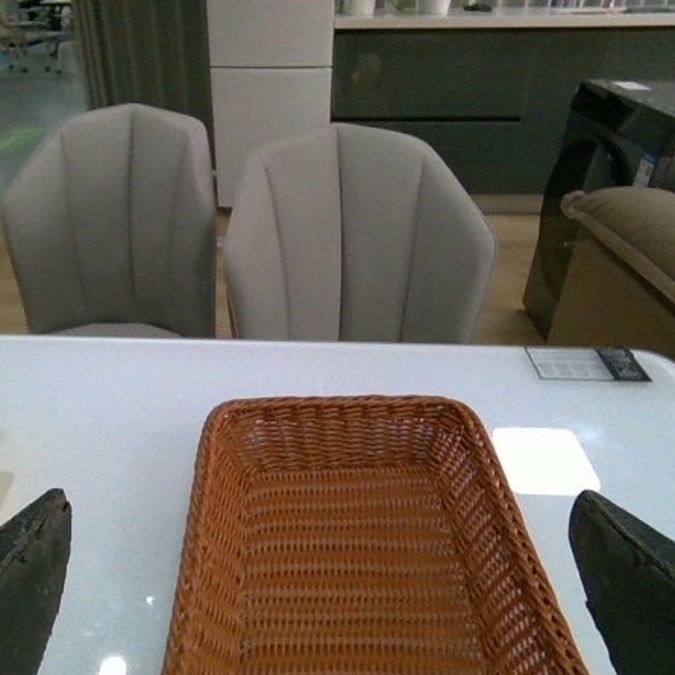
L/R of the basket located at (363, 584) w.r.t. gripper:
Right.
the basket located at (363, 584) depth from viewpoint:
47.7 cm.
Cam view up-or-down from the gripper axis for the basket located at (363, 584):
Down.
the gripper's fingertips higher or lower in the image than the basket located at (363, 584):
Higher.
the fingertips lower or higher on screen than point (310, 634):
Higher.
